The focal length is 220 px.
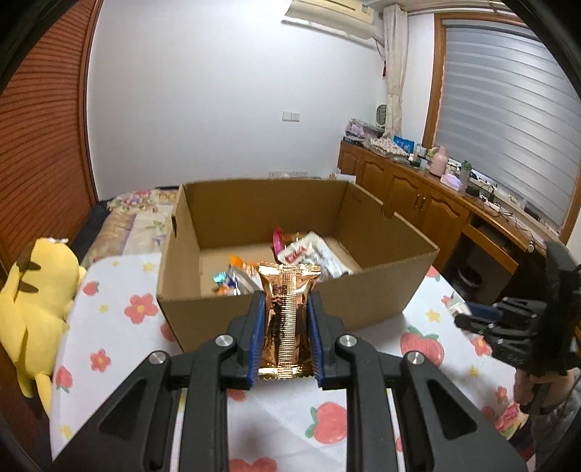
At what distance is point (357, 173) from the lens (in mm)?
2011

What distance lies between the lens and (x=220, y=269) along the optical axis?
34.4cm

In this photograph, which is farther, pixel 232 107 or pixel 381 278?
pixel 232 107

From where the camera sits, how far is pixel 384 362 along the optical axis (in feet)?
0.227

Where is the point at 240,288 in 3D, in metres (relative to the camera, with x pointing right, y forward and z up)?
(-0.059, 0.265, -0.059)

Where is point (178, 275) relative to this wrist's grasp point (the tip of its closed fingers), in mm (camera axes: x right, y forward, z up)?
(-109, 69, 0)

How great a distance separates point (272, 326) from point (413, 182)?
162.8 centimetres

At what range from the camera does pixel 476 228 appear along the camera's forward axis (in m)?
0.990

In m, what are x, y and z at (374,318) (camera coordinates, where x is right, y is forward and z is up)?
(0.114, 0.268, -0.102)

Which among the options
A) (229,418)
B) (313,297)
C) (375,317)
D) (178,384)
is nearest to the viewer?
(178,384)

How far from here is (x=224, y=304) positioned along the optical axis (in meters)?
0.153

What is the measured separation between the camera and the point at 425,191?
1296 mm

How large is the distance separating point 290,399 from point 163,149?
2069mm

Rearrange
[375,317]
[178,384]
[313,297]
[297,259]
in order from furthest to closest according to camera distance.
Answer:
[297,259], [375,317], [313,297], [178,384]

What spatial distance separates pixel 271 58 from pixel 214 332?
6.963 feet

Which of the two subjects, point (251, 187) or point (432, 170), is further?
point (432, 170)

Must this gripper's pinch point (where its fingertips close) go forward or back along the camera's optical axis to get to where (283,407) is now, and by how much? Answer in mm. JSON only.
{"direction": "forward", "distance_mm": 50}

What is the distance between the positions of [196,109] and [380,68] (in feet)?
6.440

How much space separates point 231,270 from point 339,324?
8.40 inches

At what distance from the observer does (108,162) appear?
4.797 ft

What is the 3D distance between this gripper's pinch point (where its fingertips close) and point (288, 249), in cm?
22.9

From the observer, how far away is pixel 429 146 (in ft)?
5.143

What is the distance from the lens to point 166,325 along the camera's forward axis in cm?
24.2

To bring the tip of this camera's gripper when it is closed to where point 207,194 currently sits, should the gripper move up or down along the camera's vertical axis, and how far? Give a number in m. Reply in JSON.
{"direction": "up", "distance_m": 0.108}

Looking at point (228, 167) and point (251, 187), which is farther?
point (228, 167)

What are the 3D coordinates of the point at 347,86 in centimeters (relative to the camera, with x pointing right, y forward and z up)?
(59.1, 181.0, 156.7)

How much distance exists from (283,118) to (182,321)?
82.10 inches
